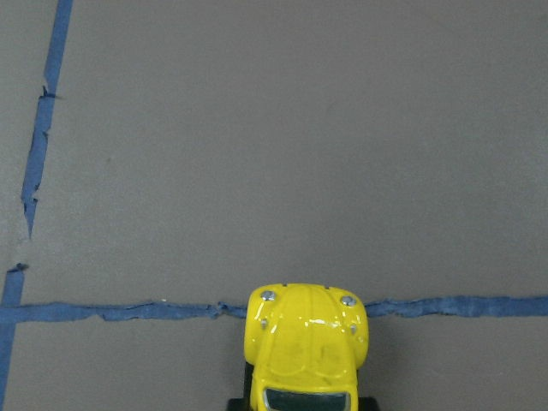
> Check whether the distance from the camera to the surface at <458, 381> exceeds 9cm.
yes
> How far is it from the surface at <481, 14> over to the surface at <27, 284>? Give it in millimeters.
294mm
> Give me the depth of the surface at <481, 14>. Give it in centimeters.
23.4cm
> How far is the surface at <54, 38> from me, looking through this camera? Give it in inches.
9.8in
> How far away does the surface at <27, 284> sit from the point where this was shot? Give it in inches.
8.0in
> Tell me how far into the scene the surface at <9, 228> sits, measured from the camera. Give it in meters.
0.214m
